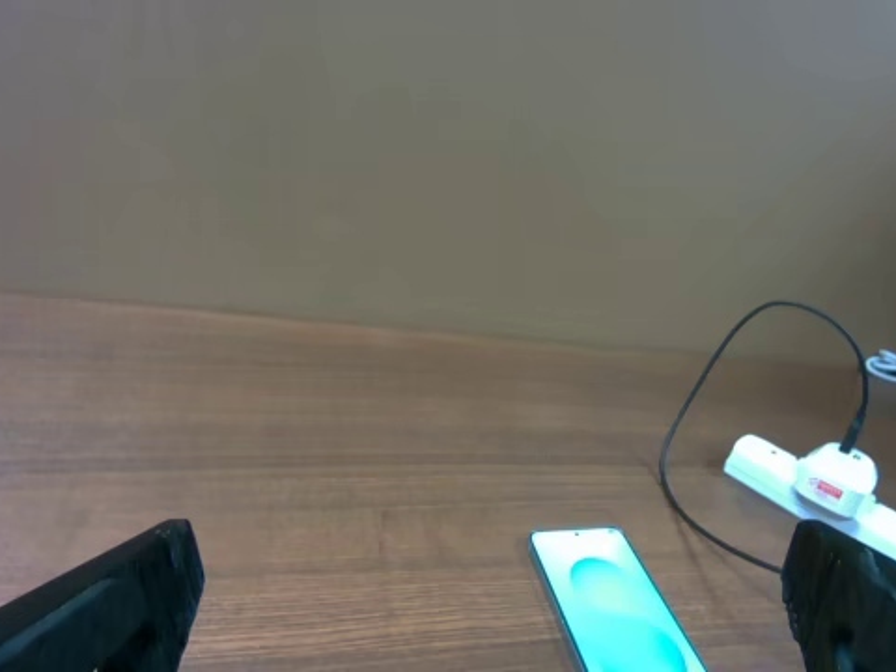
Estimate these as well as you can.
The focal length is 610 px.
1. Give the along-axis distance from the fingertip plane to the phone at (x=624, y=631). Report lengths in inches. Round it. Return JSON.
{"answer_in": 6}
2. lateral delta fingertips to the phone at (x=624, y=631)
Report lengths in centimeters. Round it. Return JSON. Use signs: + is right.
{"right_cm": 7}
